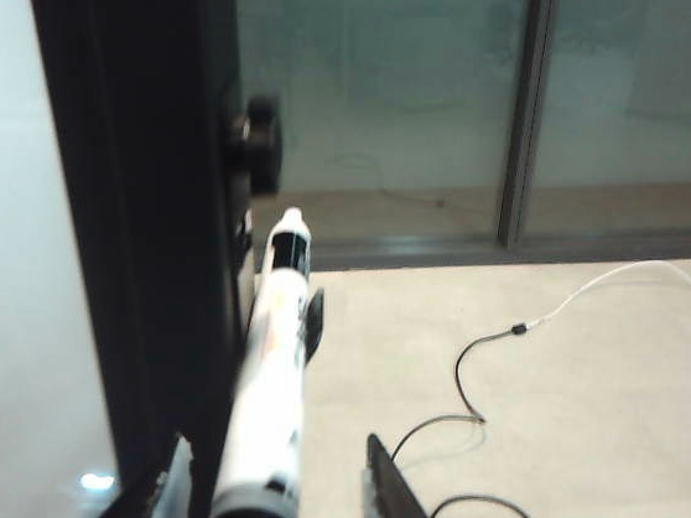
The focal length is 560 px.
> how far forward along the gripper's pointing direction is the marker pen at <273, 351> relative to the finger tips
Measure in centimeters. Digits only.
3.2
